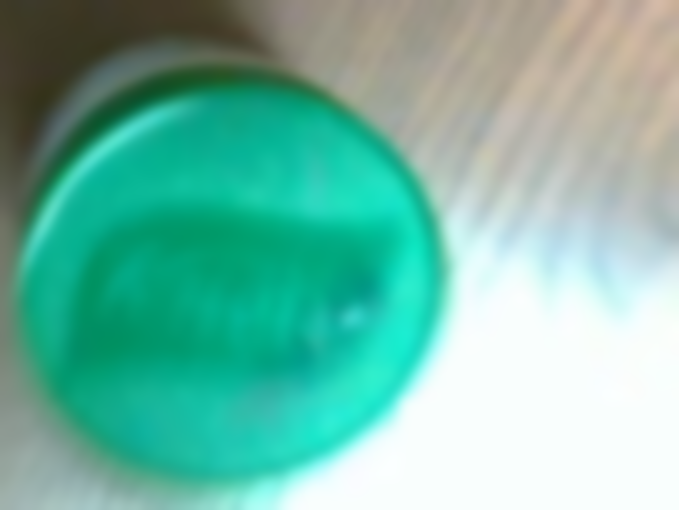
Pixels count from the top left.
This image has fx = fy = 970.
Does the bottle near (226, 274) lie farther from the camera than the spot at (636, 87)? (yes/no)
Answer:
no
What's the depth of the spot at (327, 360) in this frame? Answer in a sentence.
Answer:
In camera coordinates, the spot at (327, 360) has a depth of 15.5 cm.
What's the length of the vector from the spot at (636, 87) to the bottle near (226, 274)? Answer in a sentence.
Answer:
The vector from the spot at (636, 87) to the bottle near (226, 274) has a length of 13.7 cm.
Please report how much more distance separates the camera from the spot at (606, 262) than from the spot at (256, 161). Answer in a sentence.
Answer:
The range offset of the spot at (606, 262) beyond the spot at (256, 161) is 11.2 cm.
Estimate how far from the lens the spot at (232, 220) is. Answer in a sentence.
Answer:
The picture puts the spot at (232, 220) at a depth of 14.5 cm.
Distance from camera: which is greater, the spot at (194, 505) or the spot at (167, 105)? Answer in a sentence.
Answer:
When the spot at (194, 505) and the spot at (167, 105) are compared by camera distance, the farther is the spot at (194, 505).
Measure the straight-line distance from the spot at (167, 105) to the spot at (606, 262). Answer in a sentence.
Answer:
The spot at (606, 262) lies at a distance from the spot at (167, 105) of about 15.1 cm.
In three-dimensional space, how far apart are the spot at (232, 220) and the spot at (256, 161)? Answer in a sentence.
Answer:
The Euclidean distance from the spot at (232, 220) to the spot at (256, 161) measures 0.9 cm.
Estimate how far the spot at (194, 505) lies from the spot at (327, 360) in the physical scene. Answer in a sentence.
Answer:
The spot at (327, 360) and the spot at (194, 505) are 11.1 cm apart.
